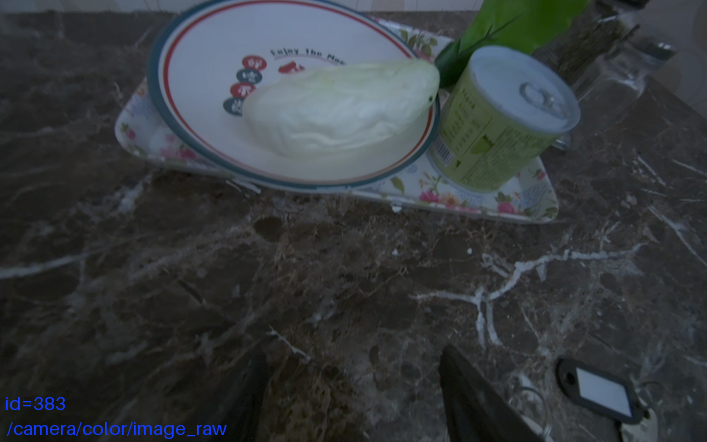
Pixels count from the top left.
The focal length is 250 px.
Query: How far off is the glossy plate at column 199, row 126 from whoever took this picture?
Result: 145 millimeters
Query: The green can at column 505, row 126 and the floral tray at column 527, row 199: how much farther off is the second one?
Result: 56 millimeters
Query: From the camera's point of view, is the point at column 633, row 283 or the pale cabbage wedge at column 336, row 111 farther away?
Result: the point at column 633, row 283
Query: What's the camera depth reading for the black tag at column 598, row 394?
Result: 140 millimeters
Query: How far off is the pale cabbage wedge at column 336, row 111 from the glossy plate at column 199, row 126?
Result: 81 millimeters
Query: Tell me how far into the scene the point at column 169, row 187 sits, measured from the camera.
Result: 147 millimeters
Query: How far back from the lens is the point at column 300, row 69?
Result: 205 millimeters
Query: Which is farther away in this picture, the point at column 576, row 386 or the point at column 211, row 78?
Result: the point at column 211, row 78
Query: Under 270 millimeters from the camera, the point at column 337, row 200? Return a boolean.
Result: true
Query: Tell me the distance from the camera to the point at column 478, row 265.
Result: 166 millimeters
